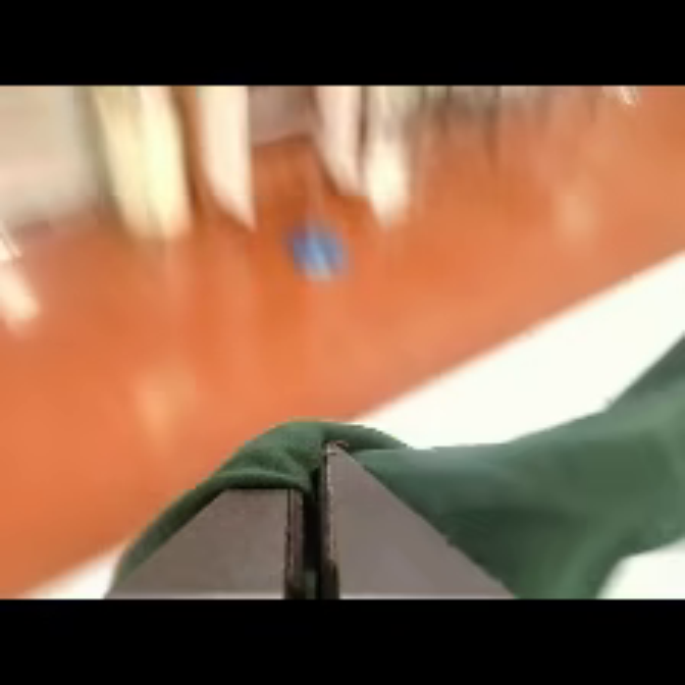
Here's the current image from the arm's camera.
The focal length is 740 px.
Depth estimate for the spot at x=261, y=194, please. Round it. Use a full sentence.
From the viewpoint of this photo, the spot at x=261, y=194 is 3.0 m away.
